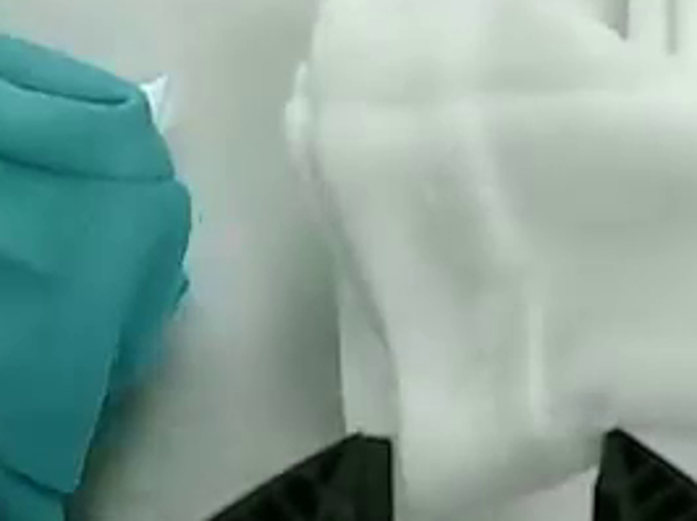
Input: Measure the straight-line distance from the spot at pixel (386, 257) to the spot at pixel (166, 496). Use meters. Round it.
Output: 0.06 m
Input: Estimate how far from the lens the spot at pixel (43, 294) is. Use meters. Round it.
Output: 0.15 m
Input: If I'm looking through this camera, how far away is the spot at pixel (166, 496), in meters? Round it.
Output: 0.18 m
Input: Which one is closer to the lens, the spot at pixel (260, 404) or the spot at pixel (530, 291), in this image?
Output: the spot at pixel (530, 291)
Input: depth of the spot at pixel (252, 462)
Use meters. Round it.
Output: 0.18 m
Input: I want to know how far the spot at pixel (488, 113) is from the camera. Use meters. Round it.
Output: 0.14 m
